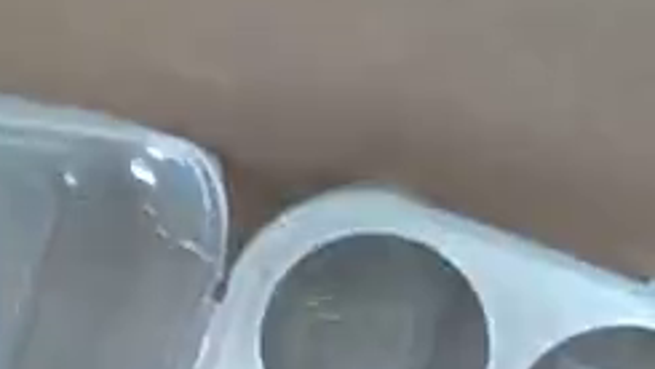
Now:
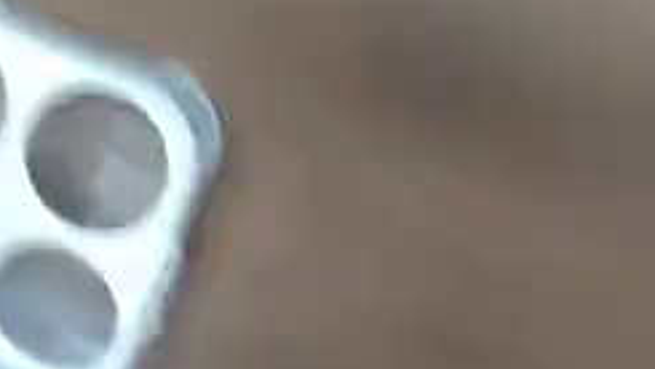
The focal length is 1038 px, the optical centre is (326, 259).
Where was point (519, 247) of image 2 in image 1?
out of view
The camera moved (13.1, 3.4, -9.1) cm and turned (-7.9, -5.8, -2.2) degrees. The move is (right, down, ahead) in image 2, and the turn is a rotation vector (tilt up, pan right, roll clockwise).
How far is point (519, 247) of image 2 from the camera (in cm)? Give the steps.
Match in image 1: out of view, so can't triangulate
Estimated depth: about 29.3 cm
